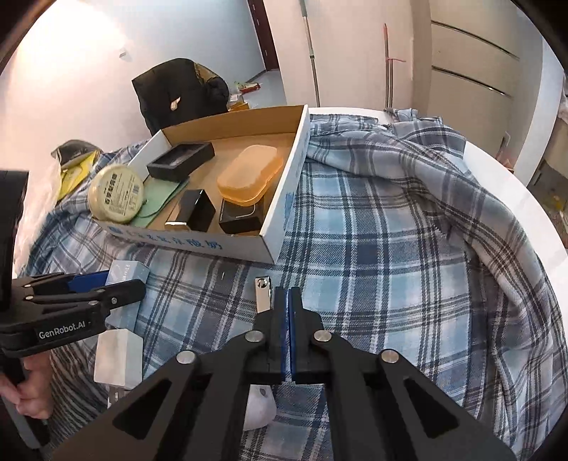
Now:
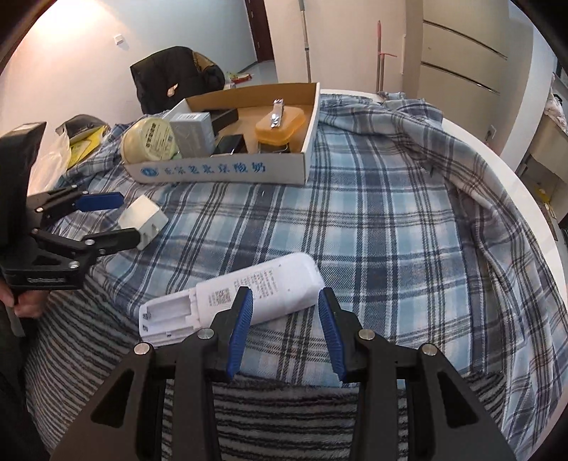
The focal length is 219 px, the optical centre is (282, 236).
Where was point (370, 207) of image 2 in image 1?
[356, 302]
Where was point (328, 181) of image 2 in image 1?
[306, 259]
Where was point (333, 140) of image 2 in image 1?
[322, 187]
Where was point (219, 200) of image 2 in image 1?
[178, 276]
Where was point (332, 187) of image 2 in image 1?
[310, 268]
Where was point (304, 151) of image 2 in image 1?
[263, 232]
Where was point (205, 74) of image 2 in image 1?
[207, 87]
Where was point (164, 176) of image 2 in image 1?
[129, 236]
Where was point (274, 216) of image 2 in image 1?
[233, 310]
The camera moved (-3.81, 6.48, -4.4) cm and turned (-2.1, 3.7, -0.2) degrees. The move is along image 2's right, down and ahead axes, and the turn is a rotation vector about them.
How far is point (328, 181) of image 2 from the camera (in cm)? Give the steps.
In image 1: (306, 259)
Lens distortion: small
Without the rotation = (306, 259) rotated by (2.1, -3.7, 0.2) degrees = (292, 251)
Disparity in y = 251 - 181 = 70 px
Pixels from centre = 251 - 236 = 15 px
Depth = (focal length × move down - pixels from centre × move ahead) / disparity = (219 × 6.48 - 15 × (-4.4)) / 70 = (1419.12 - (-66)) / 70 = 1485.12 / 70 = 21.2 cm
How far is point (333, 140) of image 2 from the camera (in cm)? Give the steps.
In image 1: (322, 187)
Lens distortion: too large to triangulate
Estimated depth ≈ 24.6 cm
